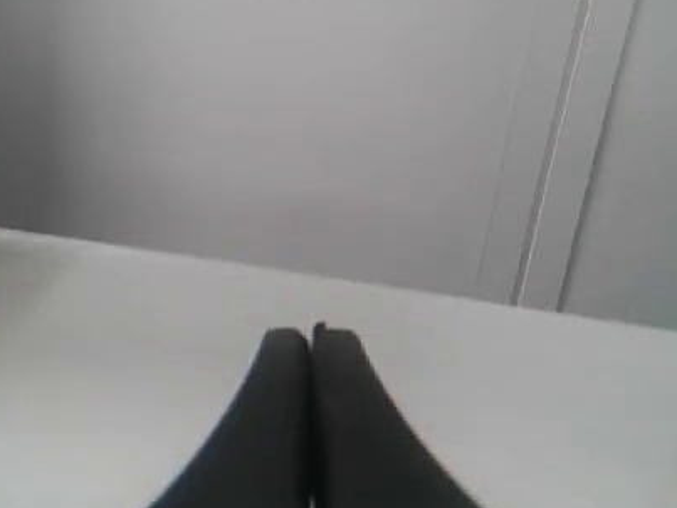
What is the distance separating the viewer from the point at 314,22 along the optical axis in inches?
42.10

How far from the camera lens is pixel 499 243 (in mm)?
1182

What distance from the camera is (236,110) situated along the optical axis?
1117 mm

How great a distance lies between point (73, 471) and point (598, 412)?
1.208ft

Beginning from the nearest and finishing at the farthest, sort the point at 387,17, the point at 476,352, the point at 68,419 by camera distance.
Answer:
the point at 68,419, the point at 476,352, the point at 387,17

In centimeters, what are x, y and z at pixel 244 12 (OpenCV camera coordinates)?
(-12.4, -31.8, 106.5)

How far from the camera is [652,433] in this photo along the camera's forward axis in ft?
2.013

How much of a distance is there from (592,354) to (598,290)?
20.88 inches

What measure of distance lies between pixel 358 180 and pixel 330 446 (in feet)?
3.503

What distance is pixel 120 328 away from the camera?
0.627m

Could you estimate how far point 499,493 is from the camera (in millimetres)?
524

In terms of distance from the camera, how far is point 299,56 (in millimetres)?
1086

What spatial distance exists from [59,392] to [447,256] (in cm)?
73.2

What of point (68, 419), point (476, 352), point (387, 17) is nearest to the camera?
point (68, 419)

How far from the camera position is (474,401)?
614mm

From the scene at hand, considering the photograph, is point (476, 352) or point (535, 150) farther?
point (535, 150)

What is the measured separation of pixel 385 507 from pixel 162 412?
1.594 feet

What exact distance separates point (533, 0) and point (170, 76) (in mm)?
491

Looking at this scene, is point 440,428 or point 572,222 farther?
point 572,222

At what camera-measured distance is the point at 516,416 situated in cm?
60.4

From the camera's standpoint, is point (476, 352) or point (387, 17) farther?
point (387, 17)

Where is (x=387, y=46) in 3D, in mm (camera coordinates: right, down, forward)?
(65, -275, 1081)

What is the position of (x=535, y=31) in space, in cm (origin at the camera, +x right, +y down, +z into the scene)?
(25.6, -29.0, 107.1)
